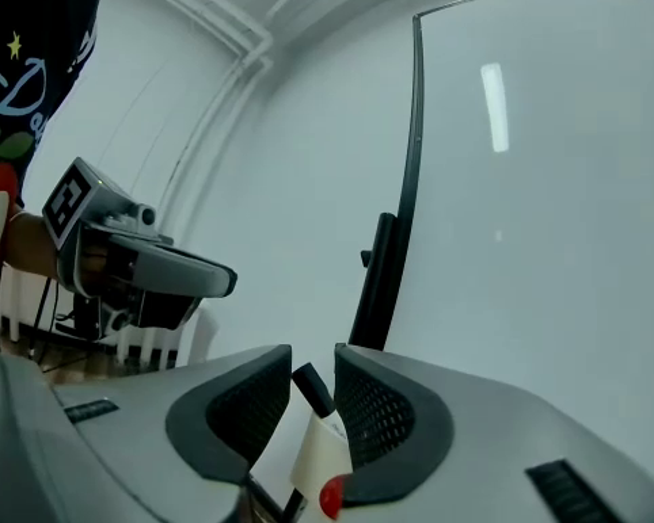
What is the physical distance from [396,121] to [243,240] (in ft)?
3.070

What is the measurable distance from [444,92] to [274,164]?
41.22 inches

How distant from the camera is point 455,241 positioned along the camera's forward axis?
0.187 meters

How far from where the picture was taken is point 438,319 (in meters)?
0.182

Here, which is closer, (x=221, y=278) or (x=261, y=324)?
(x=221, y=278)

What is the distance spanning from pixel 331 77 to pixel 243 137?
88.0 cm

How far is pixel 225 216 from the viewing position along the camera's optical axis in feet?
4.339

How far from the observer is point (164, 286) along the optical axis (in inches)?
5.03

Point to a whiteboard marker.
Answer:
(314, 389)

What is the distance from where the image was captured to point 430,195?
0.210m

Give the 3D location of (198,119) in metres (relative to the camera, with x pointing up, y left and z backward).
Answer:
(1.065, 0.971, -1.175)

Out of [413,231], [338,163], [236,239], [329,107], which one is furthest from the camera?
[236,239]

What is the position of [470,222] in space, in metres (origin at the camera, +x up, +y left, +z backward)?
(0.036, -0.142, -0.179)

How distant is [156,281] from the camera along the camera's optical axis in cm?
12.4

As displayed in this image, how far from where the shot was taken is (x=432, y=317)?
0.613 ft

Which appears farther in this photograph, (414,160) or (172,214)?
(172,214)

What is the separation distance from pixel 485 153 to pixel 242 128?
183.5 cm

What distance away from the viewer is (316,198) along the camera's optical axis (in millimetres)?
800
